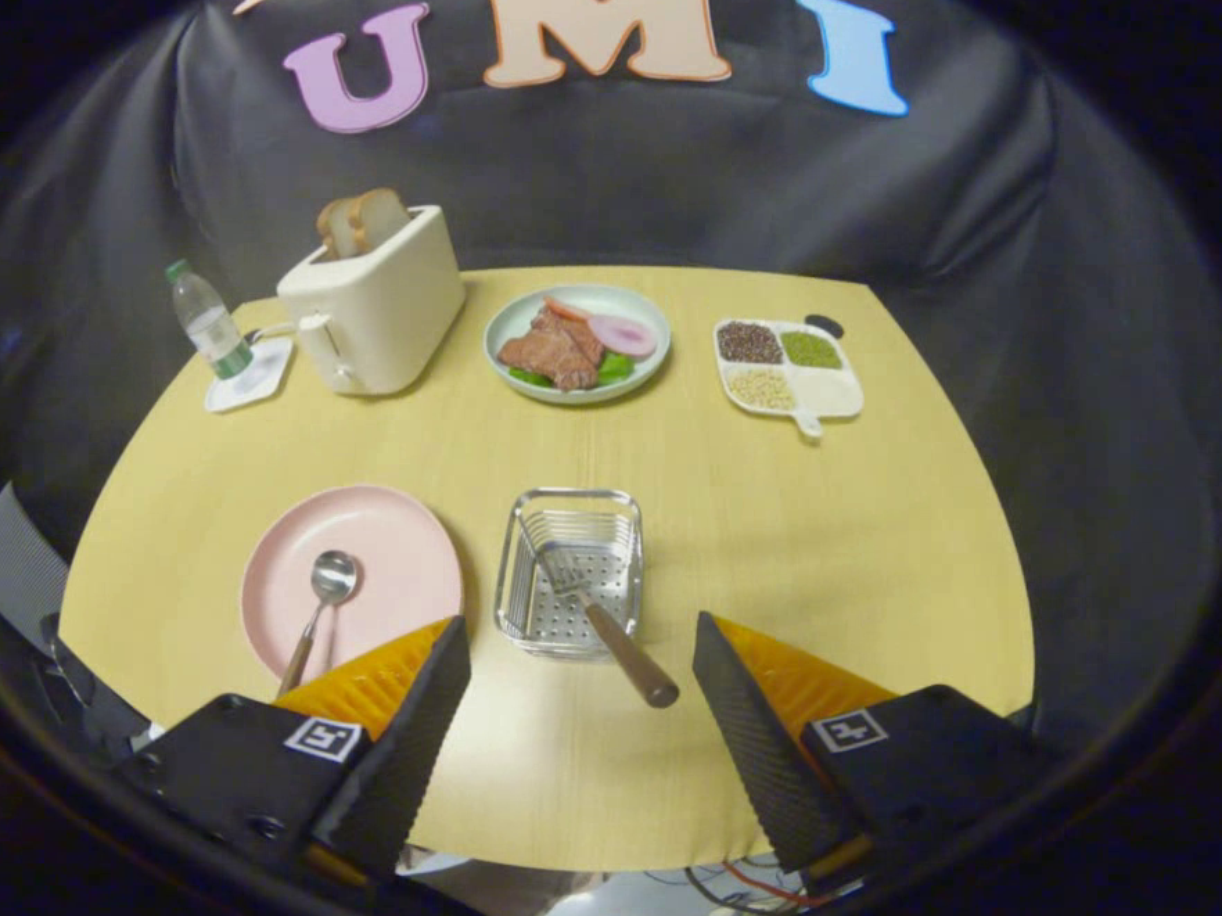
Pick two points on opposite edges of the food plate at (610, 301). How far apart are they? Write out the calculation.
Actual size ≈ 20.9 cm
Edges: (482, 345), (669, 345)
Apparent size = 669 - 482 = 187 px
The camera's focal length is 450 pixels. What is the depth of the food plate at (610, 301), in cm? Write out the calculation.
Depth = focal length × actual size / apparent size = 450 × 20.9 / 187 = 50.3 cm
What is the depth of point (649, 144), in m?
0.532
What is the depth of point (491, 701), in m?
0.266
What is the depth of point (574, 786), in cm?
21.9
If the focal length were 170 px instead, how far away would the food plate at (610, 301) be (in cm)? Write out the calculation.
Depth = focal length × actual size / apparent size = 170 × 20.9 / 187 = 19.0 cm
